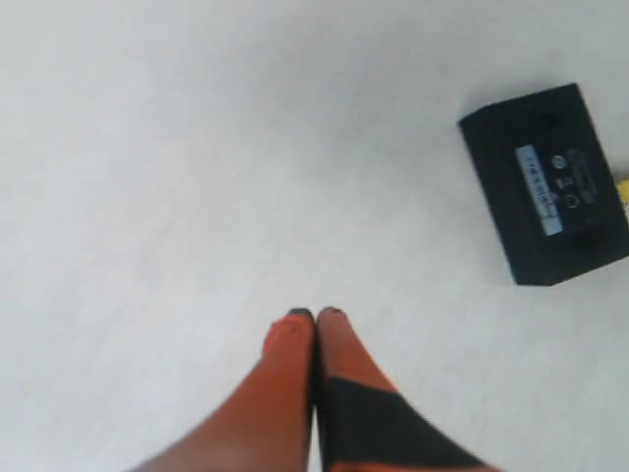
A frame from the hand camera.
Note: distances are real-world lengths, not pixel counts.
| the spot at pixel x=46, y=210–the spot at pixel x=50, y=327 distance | 0.043 metres |
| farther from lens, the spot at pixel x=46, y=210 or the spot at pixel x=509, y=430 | the spot at pixel x=509, y=430 |
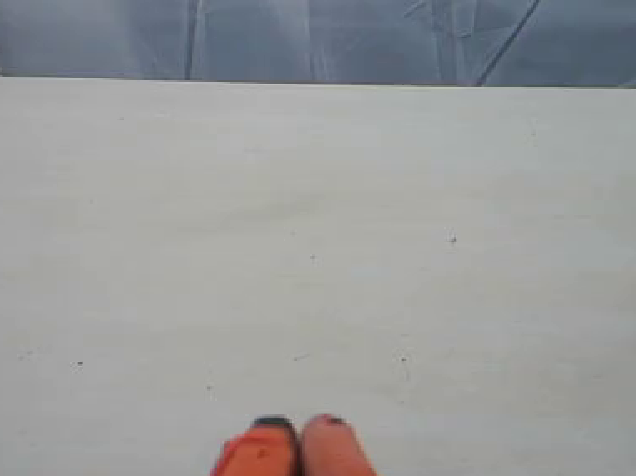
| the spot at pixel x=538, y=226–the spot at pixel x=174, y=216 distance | 0.216 metres |
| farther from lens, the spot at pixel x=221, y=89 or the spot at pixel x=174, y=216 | the spot at pixel x=221, y=89 |
